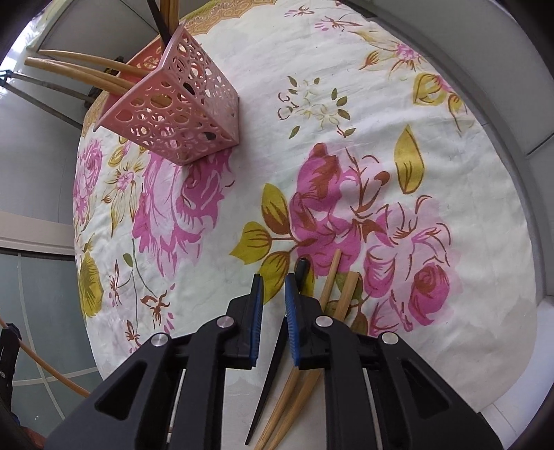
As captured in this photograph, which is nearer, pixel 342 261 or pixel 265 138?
pixel 342 261

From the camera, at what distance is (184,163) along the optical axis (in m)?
0.185

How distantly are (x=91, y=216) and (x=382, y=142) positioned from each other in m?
0.391

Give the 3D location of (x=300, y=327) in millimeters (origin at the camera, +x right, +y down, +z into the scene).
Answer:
(10, 36, 71)

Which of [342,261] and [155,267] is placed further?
[155,267]

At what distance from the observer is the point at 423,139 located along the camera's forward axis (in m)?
0.118

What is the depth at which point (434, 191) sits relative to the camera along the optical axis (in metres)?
0.114

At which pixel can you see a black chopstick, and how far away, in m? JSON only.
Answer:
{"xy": [273, 367], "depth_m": 0.135}

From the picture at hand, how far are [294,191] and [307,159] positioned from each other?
26 mm

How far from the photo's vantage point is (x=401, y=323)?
4.39 inches

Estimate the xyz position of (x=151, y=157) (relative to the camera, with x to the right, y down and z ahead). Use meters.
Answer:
(-0.142, -0.084, 0.211)

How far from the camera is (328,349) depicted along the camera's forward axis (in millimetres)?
62

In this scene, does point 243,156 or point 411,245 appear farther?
point 243,156

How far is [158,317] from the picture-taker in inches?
6.97

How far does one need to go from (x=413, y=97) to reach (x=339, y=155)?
91 millimetres

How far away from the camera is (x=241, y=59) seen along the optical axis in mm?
191

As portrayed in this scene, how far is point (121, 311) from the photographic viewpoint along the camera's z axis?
19.8 centimetres

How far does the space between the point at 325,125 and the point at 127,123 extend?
0.147 meters
